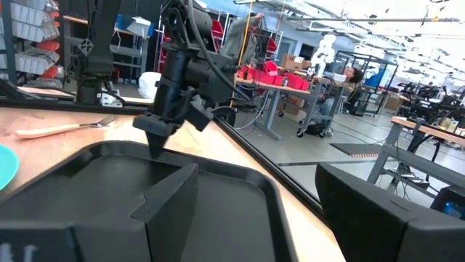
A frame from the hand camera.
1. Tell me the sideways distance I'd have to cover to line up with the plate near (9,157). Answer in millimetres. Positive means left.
+326
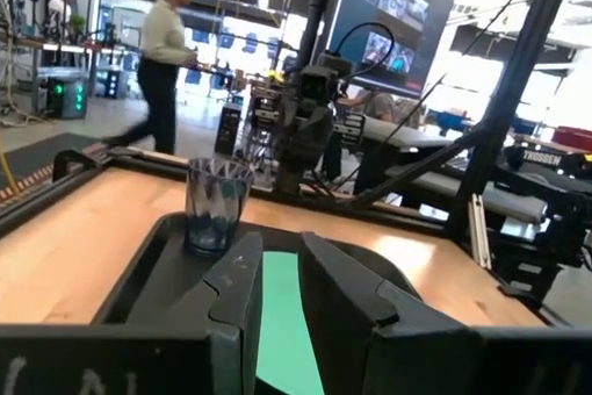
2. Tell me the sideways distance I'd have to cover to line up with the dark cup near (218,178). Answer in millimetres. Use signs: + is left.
+42
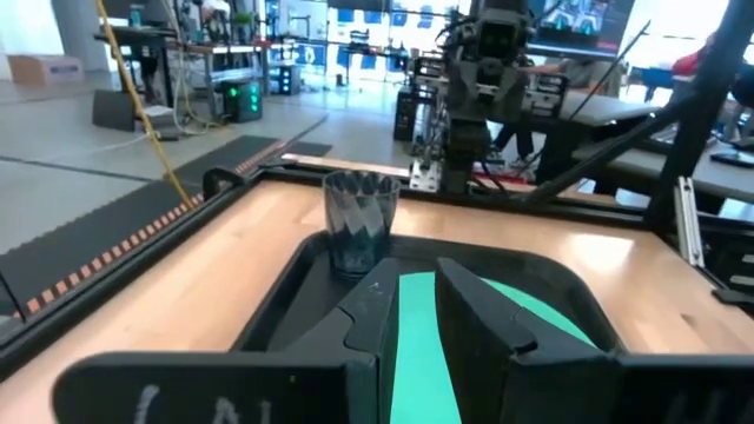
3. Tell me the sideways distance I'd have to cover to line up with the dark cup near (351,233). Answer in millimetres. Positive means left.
+44
